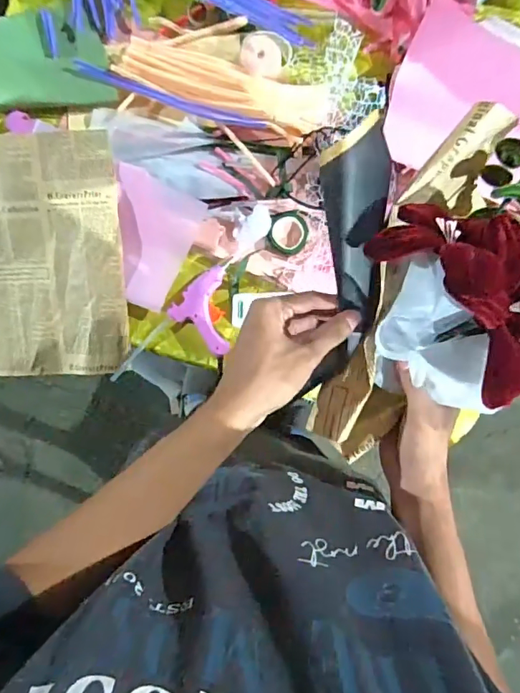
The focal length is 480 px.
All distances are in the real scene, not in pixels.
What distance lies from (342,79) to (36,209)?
1.566 feet

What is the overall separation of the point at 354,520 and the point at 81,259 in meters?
0.522

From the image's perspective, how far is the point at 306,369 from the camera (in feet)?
1.205

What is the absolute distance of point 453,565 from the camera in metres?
0.410

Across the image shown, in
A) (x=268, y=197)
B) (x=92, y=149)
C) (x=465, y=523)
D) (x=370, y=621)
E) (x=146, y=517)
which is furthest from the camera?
(x=465, y=523)

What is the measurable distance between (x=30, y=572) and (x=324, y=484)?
9.89 inches

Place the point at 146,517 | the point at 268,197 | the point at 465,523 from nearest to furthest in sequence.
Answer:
the point at 146,517
the point at 268,197
the point at 465,523

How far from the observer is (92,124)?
69.6cm

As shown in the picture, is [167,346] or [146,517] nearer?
[146,517]

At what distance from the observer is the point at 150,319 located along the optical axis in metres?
0.715

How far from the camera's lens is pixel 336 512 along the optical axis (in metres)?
0.405

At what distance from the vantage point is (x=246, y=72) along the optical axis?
68.6cm

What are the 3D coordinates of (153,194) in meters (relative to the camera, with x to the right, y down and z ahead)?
(-0.151, -0.216, 0.675)

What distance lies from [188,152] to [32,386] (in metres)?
1.073

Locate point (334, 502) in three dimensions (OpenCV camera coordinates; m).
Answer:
(0.066, 0.138, 0.421)

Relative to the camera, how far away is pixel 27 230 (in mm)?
686

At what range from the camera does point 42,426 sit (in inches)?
58.93

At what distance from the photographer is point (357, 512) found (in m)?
0.413

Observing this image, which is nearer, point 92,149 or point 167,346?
point 92,149

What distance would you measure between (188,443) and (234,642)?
0.146 metres

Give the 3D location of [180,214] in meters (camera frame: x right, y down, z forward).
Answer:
(-0.114, -0.191, 0.688)

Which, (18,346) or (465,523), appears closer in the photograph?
(18,346)

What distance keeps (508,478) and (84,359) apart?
1.490 meters
